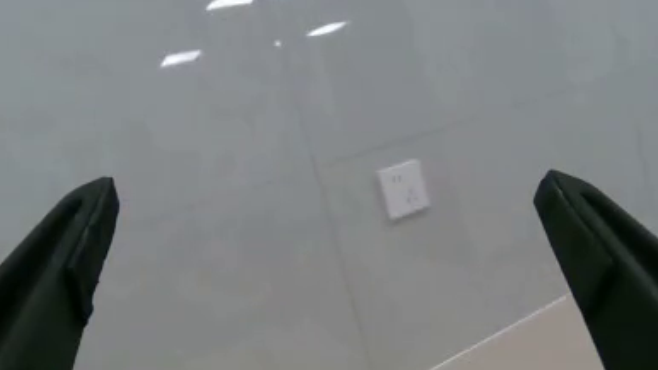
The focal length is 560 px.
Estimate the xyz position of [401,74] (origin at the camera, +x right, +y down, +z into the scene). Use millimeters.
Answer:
(102, -158, 818)

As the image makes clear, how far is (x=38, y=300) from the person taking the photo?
84 millimetres

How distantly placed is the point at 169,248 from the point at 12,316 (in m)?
0.60

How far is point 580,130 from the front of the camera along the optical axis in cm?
98.6

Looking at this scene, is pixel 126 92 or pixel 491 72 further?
pixel 491 72

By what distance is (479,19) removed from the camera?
885 millimetres

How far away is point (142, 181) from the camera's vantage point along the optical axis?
25.64 inches

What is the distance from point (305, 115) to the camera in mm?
748

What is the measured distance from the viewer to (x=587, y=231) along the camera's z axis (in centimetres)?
11.0

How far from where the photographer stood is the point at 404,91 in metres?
0.82

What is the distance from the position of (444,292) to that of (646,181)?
1.634 feet

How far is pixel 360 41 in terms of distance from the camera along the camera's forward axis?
0.79 meters

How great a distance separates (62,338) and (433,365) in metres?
0.83

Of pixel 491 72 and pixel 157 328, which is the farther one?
pixel 491 72

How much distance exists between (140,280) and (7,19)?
323mm

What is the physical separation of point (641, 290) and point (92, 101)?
2.088ft

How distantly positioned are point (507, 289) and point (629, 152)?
0.37 meters

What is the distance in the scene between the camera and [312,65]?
75.6cm

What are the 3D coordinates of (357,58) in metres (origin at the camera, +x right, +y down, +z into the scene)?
(0.037, -0.173, 0.787)

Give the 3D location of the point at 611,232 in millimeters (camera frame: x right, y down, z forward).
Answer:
(53, 9, 107)
